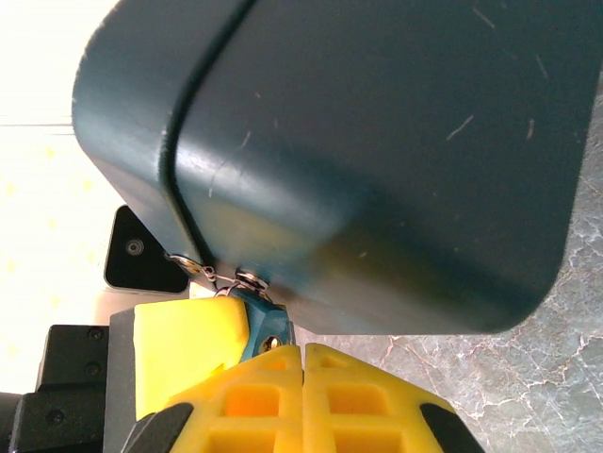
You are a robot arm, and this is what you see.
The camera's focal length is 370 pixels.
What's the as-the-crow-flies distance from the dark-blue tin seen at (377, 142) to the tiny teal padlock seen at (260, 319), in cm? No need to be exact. That's roughly 7 centimetres.
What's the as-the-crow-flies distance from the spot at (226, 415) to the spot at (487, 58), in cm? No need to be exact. That's roughly 8 centimetres.
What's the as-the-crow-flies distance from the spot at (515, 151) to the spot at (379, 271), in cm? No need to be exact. That's roughly 3 centimetres.
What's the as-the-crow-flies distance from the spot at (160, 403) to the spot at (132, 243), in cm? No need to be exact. That's roughly 10 centimetres.
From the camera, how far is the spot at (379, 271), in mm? I'd say 63 millimetres.
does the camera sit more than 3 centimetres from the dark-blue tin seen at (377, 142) Yes.
